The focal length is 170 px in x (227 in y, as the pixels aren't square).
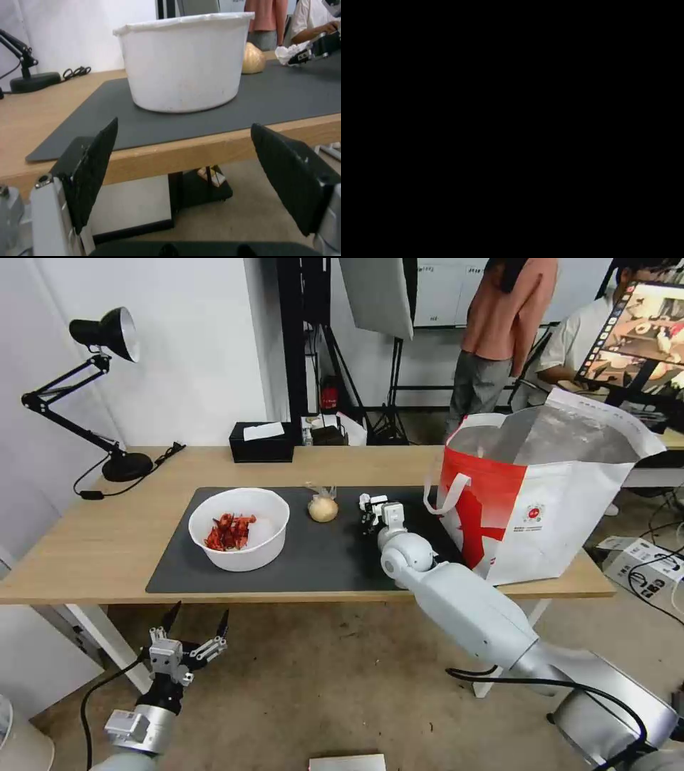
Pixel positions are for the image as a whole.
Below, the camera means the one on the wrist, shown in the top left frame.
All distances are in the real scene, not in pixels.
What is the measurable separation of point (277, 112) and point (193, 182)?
3.753 ft

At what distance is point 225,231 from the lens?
40.36 inches

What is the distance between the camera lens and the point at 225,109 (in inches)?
9.82

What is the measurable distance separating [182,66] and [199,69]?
2.3 cm

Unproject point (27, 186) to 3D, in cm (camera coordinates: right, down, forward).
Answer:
(-14.6, 4.5, 17.5)

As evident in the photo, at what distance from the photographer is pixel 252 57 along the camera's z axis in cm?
40.5

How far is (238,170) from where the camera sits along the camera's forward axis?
1.452 m

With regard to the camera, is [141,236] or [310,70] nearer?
[310,70]

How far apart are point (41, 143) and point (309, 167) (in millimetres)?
258

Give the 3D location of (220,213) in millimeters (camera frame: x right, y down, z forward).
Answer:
(335, 419, 1131)

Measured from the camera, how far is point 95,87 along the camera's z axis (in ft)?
1.595

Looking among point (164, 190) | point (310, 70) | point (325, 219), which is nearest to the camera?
point (325, 219)

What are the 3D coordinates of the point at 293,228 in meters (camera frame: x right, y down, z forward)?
(0.719, 0.440, 0.990)

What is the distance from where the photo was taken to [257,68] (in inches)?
16.12

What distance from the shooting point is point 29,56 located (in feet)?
1.892

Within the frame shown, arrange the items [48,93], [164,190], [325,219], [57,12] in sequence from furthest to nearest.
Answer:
[164,190] > [57,12] > [48,93] > [325,219]

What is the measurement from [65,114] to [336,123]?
399mm

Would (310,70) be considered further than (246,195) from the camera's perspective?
No

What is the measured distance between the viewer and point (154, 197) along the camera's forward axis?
101.3cm

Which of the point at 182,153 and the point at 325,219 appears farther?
the point at 182,153

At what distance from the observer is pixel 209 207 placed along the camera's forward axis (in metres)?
1.177

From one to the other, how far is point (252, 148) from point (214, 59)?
9.4 centimetres

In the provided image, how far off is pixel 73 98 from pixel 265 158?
0.418 meters
